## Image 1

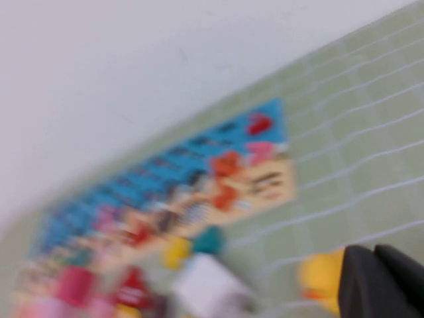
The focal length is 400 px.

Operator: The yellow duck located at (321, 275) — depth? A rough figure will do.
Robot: 28 centimetres
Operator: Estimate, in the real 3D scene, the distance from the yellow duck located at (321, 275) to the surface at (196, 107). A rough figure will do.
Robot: 39 centimetres
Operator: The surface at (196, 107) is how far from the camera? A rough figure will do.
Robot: 62 centimetres
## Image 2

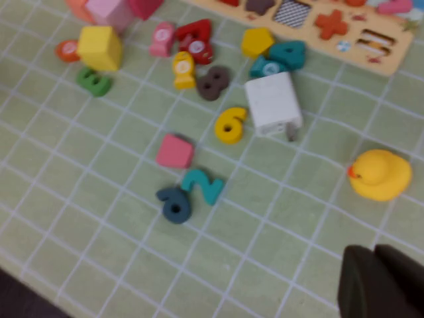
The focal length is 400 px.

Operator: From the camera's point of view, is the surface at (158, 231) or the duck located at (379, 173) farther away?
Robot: the surface at (158, 231)
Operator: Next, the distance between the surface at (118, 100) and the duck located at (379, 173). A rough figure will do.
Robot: 29 centimetres
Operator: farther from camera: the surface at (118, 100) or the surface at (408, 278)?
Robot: the surface at (118, 100)
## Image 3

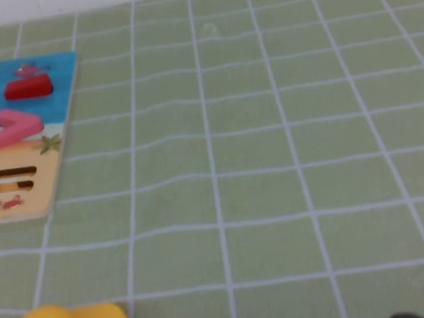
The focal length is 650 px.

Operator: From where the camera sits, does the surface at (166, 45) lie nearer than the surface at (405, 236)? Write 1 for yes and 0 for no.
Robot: 0
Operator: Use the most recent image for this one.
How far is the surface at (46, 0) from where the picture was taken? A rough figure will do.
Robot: 55 centimetres
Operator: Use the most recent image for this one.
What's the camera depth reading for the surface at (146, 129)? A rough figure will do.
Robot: 42 centimetres
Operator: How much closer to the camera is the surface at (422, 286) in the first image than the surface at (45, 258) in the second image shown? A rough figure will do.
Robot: 33 centimetres
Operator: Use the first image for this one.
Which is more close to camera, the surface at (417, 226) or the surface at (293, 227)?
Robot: the surface at (417, 226)
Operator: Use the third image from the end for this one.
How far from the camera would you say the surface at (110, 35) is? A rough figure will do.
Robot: 56 centimetres
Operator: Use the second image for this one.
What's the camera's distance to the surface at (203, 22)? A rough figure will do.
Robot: 46 centimetres
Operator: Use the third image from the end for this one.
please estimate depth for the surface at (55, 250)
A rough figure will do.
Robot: 58 centimetres
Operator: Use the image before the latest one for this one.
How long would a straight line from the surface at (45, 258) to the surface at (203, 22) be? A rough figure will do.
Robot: 31 centimetres
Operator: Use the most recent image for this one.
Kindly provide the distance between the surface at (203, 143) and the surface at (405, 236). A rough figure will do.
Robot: 13 centimetres
